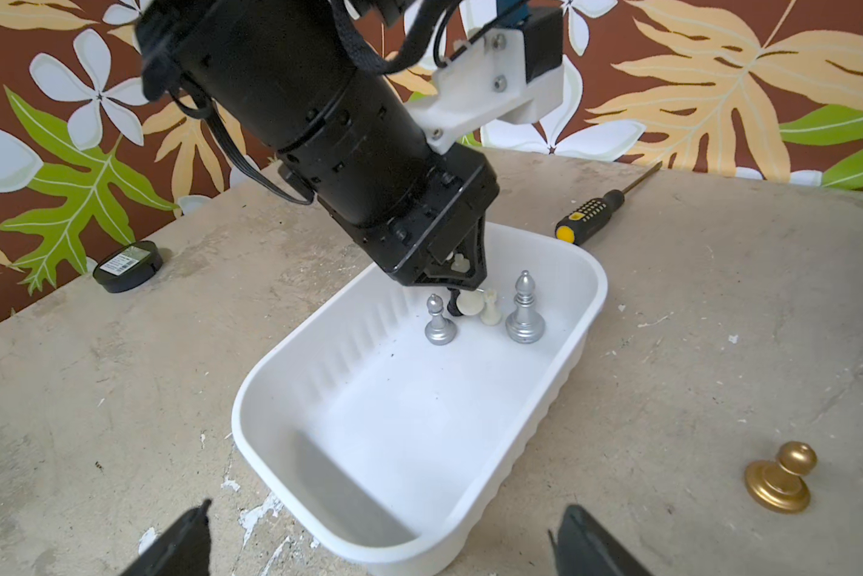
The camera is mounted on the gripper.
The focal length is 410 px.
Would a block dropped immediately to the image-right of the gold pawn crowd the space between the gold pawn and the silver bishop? no
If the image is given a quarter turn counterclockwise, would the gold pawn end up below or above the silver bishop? above
